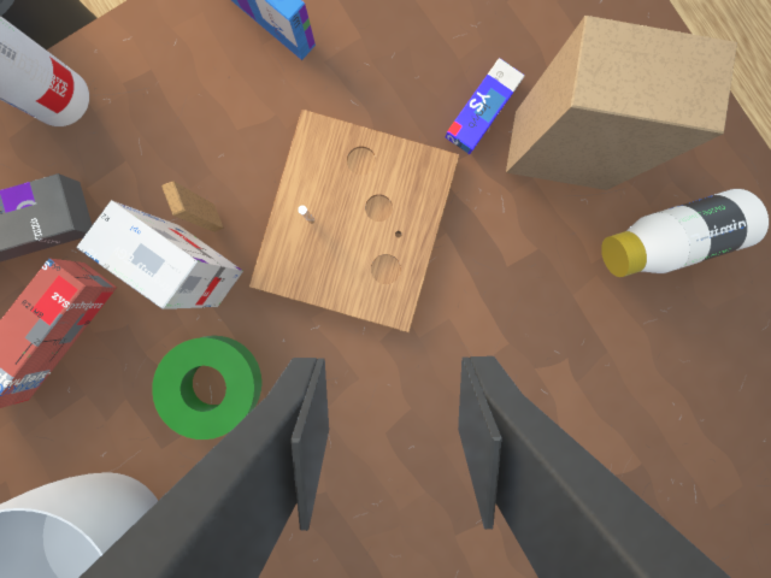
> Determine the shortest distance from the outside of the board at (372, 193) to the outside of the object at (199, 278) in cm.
1.0
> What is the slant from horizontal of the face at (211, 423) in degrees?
0
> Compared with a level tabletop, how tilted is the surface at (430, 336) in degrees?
0
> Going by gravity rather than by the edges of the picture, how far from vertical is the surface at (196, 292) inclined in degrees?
0
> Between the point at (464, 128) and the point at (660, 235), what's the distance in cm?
15.2
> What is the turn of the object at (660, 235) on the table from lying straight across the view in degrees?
17
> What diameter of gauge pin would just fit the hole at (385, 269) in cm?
2.2
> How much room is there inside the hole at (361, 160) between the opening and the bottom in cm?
0.3
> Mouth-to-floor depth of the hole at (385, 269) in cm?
0.4
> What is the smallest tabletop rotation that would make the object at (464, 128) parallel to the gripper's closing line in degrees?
54
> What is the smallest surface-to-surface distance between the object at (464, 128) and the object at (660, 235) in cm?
11.4
